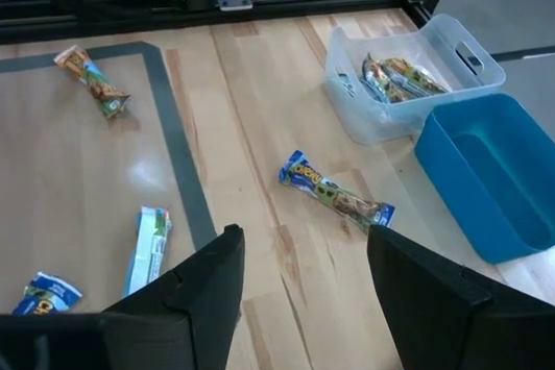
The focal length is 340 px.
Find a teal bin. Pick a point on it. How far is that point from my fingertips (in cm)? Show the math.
Where the fingertips would meet: at (315, 244), depth ≈ 10.9 cm
Teal bin: at (524, 201), depth ≈ 41.7 cm
Forward = object depth − fingertip depth = 41.7 − 10.9 = 30.8 cm
Right of the fingertips ≈ 29.0 cm
Down from the fingertips ≈ 0.0 cm
Total distance = √(forward² + right² + down²) = √(30.8² + 29.0² + 0.0²) = 42.3 cm
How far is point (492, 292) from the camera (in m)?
0.064
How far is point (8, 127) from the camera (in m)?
0.387
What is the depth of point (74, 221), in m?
0.340
